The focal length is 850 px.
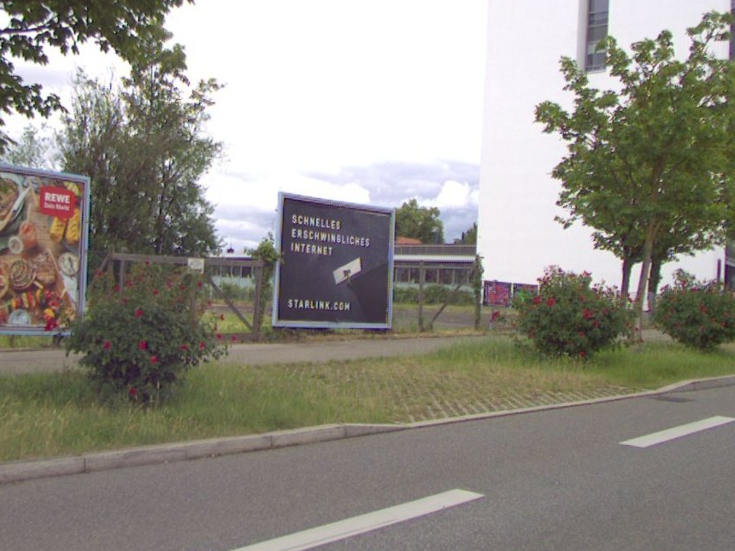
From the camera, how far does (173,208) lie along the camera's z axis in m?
45.4

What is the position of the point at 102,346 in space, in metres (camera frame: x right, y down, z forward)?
(-2.86, 0.75, 8.90)

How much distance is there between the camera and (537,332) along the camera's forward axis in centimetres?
1585

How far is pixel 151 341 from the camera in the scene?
9.10 metres

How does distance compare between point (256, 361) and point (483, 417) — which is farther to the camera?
point (256, 361)

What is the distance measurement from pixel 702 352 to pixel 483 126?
40035 millimetres

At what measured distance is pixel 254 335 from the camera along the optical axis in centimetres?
1778

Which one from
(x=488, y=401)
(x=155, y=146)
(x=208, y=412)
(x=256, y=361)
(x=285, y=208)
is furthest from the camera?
(x=155, y=146)

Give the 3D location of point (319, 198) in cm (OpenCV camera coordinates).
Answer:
(-110, -165, 1908)

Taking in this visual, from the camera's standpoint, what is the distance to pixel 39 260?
14.2m

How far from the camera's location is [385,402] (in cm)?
1023

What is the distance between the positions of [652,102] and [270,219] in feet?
26.9

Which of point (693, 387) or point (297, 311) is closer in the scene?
point (693, 387)

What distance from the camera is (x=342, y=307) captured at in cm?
1971

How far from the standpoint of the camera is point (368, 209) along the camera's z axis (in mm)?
20339

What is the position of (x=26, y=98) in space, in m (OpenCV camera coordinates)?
(-3.93, -1.98, 9.32)

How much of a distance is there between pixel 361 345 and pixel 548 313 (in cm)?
391

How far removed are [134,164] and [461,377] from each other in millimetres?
29081

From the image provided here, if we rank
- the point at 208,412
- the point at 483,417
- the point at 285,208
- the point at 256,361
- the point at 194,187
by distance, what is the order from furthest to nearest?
the point at 194,187, the point at 285,208, the point at 256,361, the point at 483,417, the point at 208,412

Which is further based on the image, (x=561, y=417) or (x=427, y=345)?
(x=427, y=345)

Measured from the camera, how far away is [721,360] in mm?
17655

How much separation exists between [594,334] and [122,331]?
9.45 metres

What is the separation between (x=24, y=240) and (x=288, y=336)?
6.35 m
